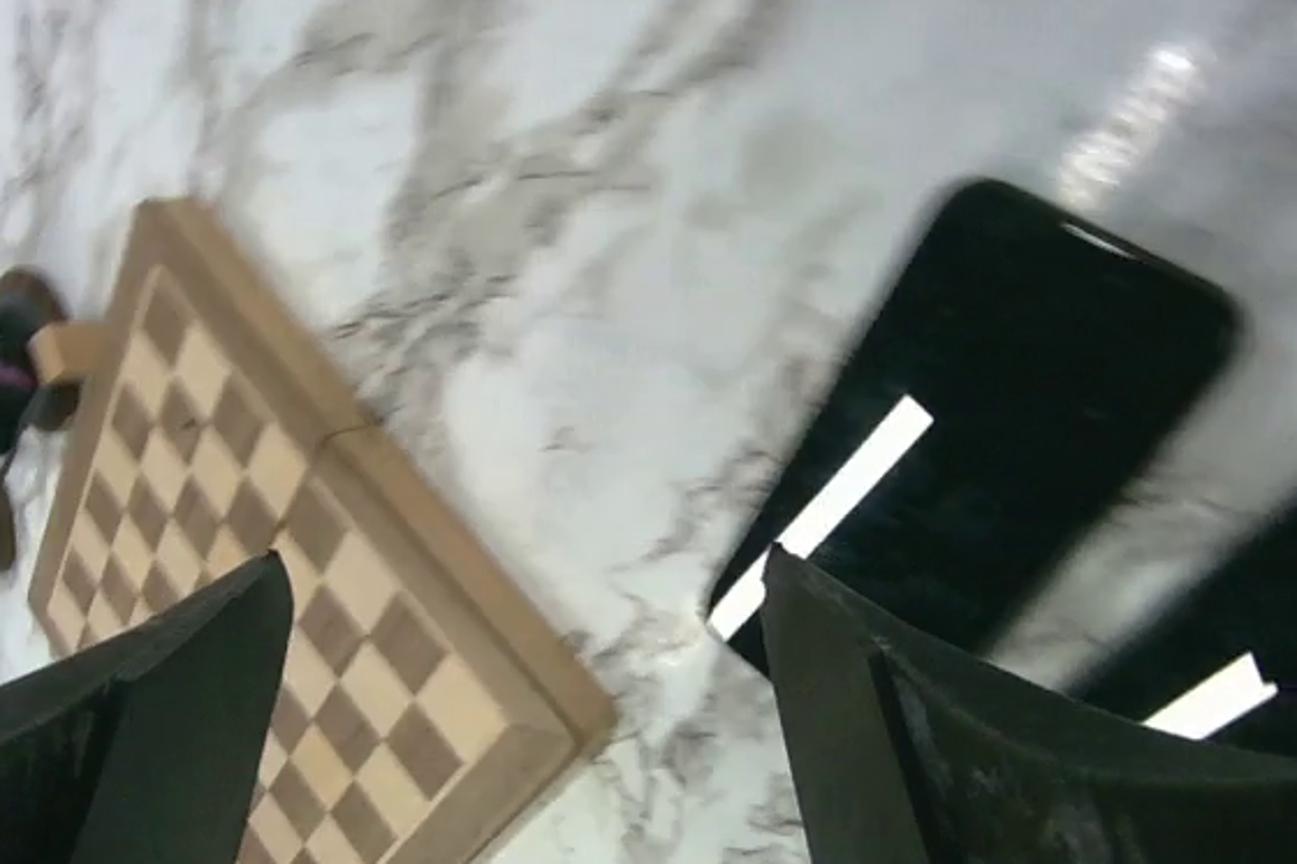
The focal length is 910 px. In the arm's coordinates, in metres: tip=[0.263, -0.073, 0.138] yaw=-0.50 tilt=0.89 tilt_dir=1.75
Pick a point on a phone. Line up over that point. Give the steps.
Phone: at (1052, 346)
Where the gripper would land: (821, 442)
Gap right in the picture ≈ 0.054 m
Gap up in the picture ≈ 0.030 m
Picture right, in the arm's axes = (cos(yaw), sin(yaw)) = (cos(-0.50), sin(-0.50)) = (0.878, -0.479)
Picture up, in the arm's axes = (-sin(yaw), cos(yaw)) = (0.479, 0.878)
Move = gap right × picture right + gap up × picture up = 0.054 × (0.878, -0.479) + 0.030 × (0.479, 0.878) = (0.062, 0.000) m
New position = tip + move = (0.263, -0.073) + (0.062, 0.000) = (0.325, -0.073) m
Distance to move = √(0.062² + 0.000²) = 0.062 m
Lined up before moving (within 0.02 m)? 0.062 ≥ 0.02, so no
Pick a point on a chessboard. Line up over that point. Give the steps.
Chessboard: at (434, 714)
Where the gripper would land: (821, 442)
Gap right in the picture ≈ -0.132 m
Gap up in the picture ≈ -0.113 m
Picture right, in the arm's axes = (cos(yaw), sin(yaw)) = (cos(-0.50), sin(-0.50)) = (0.878, -0.479)
Picture up, in the arm's axes = (-sin(yaw), cos(yaw)) = (0.479, 0.878)
Move = gap right × picture right + gap up × picture up = -0.132 × (0.878, -0.479) + (-0.113) × (0.479, 0.878) = (-0.170, -0.036) m
New position = tip + move = (0.263, -0.073) + (-0.170, -0.036) = (0.093, -0.109) m
Distance to move = √((-0.170)² + (-0.036)²) = 0.174 m
Lined up before moving (within 0.02 m)? 0.174 ≥ 0.02, so no
